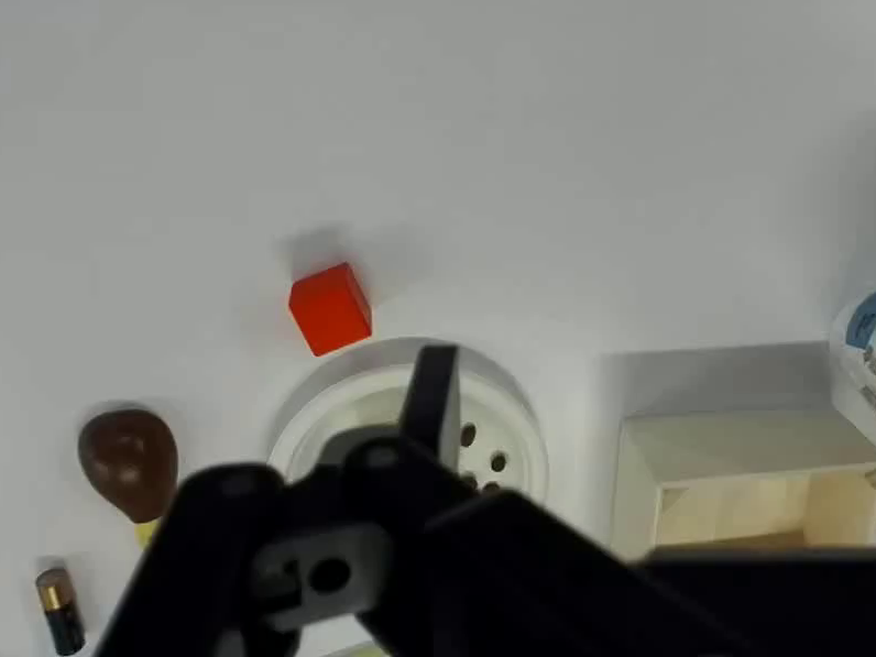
| the red cube width estimate (millimeters) | 32 |
| viewer distance to the red cube (millimeters) | 371 |
